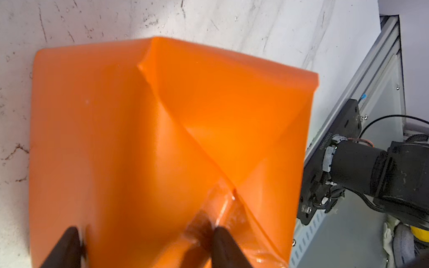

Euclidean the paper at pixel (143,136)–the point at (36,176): 0.117 metres
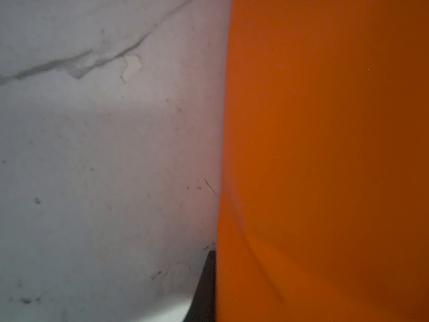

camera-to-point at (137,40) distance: 0.072 metres
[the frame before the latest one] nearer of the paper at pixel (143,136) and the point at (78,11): the paper at pixel (143,136)
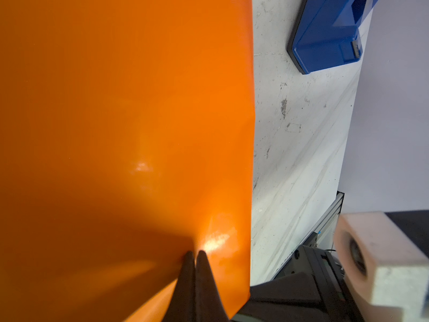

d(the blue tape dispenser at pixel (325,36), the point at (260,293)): 0.251 metres
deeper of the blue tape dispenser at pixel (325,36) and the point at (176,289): the blue tape dispenser at pixel (325,36)
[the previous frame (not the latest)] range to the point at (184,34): 0.077 metres
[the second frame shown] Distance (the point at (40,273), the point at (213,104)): 0.097 metres
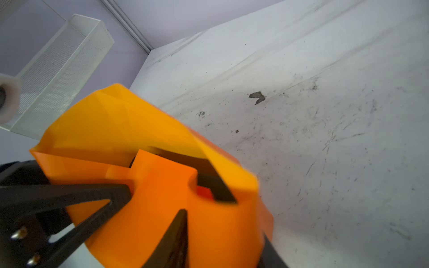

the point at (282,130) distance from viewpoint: 0.231 metres
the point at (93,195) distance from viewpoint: 0.116 metres
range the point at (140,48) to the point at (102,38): 0.251 metres
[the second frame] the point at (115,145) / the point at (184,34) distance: 0.052 metres
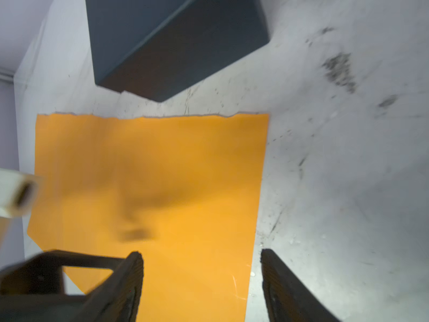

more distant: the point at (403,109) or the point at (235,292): the point at (235,292)
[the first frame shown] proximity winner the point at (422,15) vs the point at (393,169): the point at (393,169)
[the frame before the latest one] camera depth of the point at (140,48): 0.665 metres
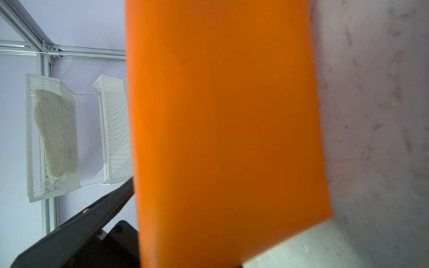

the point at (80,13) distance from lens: 0.467 metres
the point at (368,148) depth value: 0.060 metres
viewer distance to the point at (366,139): 0.060 metres
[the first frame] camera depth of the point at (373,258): 0.771 metres
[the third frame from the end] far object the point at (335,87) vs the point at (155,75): the point at (155,75)
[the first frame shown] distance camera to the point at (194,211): 0.084 metres
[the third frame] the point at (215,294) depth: 0.067 metres
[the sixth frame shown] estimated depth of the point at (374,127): 0.058 metres
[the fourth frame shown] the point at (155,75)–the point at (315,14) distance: 0.472 metres
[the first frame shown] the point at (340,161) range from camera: 0.461 metres
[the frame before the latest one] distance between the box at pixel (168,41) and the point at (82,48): 0.295 metres
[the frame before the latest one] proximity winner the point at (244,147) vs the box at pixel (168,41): the box at pixel (168,41)
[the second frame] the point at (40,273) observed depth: 0.075 metres
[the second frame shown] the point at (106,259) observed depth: 0.082 metres
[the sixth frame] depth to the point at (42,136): 0.409 metres
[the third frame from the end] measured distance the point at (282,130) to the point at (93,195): 0.235 metres
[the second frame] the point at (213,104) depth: 0.085 metres
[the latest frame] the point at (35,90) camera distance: 0.414 metres
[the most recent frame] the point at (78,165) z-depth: 0.520 metres
